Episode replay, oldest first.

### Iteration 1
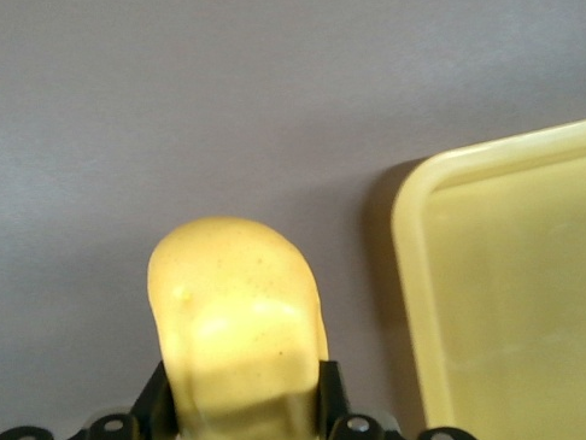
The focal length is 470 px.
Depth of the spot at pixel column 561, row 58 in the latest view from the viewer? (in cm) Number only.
27.4

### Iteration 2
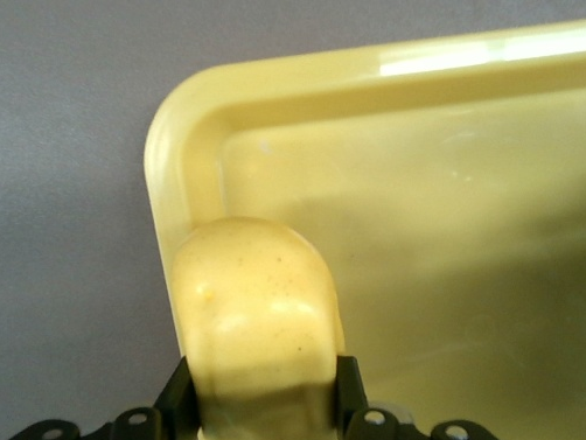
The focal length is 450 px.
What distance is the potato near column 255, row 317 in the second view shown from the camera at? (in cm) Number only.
13.3

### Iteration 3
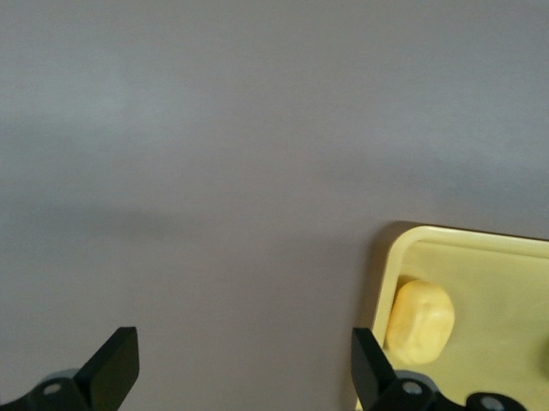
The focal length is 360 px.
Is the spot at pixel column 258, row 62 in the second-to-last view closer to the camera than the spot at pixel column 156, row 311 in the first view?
No
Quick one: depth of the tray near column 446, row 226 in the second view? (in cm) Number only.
21.1
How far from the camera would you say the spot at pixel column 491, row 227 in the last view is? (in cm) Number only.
39.9
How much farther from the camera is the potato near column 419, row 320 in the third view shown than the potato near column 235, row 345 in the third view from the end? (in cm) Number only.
24.7
